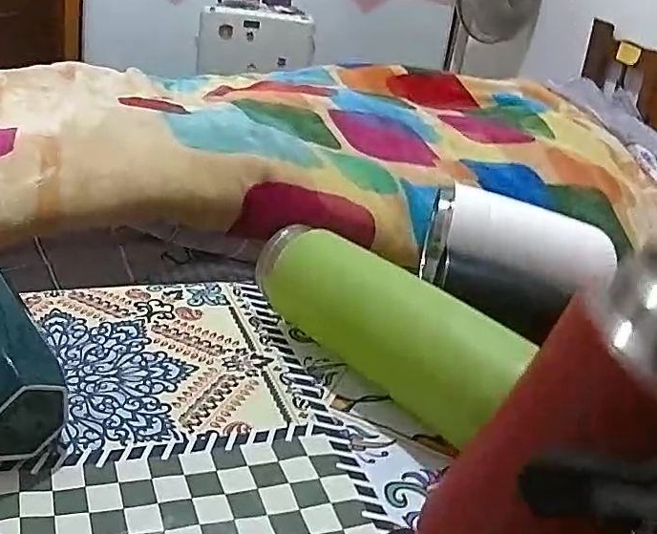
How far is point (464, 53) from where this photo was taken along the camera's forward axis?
2.230 meters

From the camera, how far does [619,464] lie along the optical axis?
0.127 meters

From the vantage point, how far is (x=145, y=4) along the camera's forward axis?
1928 mm

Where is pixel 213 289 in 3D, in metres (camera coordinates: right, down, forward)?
(-0.078, 0.015, 0.393)

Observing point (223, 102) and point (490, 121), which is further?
point (490, 121)

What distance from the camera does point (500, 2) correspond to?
1.789 meters

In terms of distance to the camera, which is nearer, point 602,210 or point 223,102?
point 223,102

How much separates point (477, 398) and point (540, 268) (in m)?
0.160

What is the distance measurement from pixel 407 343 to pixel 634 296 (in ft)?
0.519

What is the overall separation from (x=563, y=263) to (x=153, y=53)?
1988 millimetres

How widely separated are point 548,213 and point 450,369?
19.7 cm

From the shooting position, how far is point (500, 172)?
922 mm

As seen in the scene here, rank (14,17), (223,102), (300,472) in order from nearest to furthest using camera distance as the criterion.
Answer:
(300,472) < (223,102) < (14,17)

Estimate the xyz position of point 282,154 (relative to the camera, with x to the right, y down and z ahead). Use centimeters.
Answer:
(-4.9, -12.8, 65.8)

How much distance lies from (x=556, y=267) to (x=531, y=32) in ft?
6.373

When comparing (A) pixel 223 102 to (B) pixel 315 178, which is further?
(A) pixel 223 102

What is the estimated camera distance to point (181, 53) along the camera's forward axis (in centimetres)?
206.3

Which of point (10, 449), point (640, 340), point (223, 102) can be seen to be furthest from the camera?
point (223, 102)

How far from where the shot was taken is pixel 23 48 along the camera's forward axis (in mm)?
2319

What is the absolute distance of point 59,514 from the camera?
207mm

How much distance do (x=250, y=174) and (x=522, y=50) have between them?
1.812 metres

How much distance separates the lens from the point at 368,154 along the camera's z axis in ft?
2.706

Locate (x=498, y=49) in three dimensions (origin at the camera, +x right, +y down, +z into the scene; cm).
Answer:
(68.6, -85.4, 211.4)
